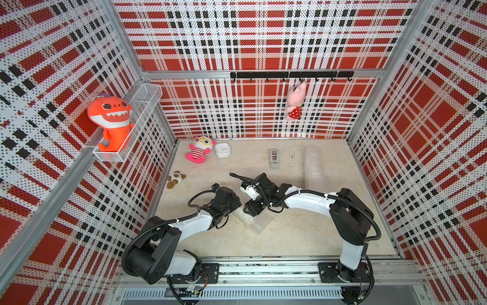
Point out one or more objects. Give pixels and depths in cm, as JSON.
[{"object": "brown white plush dog", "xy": [176, 177], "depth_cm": 101.4}, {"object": "pink striped plush doll", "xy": [202, 146], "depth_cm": 111.8}, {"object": "white alarm clock", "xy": [223, 150], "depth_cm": 114.2}]
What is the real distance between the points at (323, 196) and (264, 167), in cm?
57.9
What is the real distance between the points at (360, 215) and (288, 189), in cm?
22.8
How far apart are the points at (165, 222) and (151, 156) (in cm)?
67.5
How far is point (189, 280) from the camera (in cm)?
68.1
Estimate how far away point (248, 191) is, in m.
0.807
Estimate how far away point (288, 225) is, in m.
0.879
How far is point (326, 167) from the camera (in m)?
1.089
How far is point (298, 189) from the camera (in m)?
0.626
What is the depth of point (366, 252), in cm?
56.6
